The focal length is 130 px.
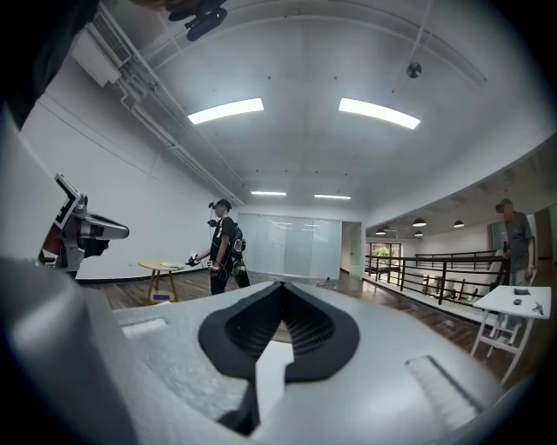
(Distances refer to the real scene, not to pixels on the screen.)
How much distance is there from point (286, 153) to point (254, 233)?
2.876 metres

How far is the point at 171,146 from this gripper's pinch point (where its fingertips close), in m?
2.912

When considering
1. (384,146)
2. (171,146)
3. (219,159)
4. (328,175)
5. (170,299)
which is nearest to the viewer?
(170,299)

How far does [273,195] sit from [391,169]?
12.952ft

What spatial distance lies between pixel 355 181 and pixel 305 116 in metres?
2.759

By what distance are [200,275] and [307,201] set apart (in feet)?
13.364

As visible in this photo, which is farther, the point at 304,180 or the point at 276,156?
the point at 304,180

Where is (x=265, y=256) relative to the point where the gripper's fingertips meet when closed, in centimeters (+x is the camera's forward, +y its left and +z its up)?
(435.0, 64.5, -113.7)

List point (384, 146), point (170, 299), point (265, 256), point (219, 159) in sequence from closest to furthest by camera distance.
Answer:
point (170, 299) < point (384, 146) < point (219, 159) < point (265, 256)

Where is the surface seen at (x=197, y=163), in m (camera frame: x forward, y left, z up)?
(2.289, 1.775, 1.205)

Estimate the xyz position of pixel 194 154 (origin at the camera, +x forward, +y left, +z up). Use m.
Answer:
(2.580, 2.121, 1.626)

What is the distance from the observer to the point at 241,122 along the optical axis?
2.254 m

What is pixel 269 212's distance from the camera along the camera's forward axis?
15.641ft

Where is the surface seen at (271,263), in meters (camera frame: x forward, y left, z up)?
(4.382, 0.406, -1.413)

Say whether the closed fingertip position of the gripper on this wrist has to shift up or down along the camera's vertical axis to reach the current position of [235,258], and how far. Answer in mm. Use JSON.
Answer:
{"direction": "down", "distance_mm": 361}

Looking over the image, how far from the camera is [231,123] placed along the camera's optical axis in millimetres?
2264

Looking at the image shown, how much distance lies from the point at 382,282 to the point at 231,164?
5.761m

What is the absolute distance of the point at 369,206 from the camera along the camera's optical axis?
4178 mm

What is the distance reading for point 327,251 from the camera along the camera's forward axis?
13.957ft

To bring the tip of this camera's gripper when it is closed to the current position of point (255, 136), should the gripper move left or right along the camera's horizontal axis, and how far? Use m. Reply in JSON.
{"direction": "left", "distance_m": 0.630}

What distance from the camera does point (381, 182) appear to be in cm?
346.1

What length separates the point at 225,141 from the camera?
2.759 m

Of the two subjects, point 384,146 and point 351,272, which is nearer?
point 384,146

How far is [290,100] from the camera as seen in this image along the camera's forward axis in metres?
1.746

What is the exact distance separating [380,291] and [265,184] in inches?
190.22

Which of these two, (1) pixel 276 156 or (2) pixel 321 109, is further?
(1) pixel 276 156

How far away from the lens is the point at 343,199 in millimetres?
4533
